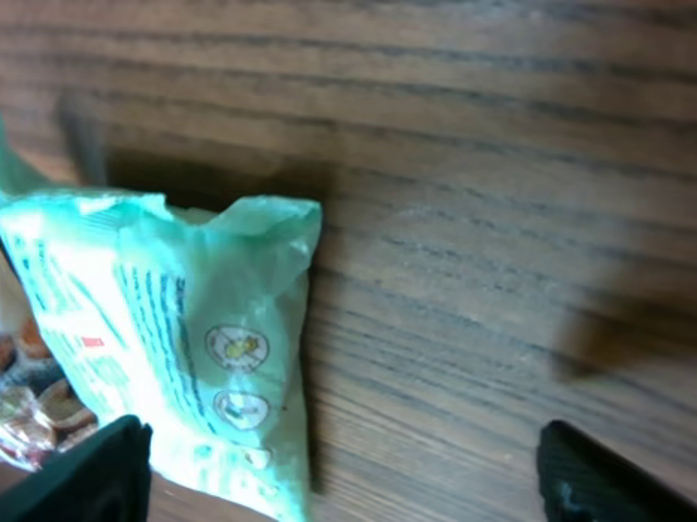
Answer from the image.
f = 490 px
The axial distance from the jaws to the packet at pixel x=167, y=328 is 0.01 meters.
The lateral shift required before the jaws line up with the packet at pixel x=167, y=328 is 0.04 meters to the left.
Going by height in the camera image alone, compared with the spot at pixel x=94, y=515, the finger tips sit higher.
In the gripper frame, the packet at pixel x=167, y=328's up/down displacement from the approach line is 0.02 meters up.
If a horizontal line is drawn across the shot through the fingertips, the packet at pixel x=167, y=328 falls above it.
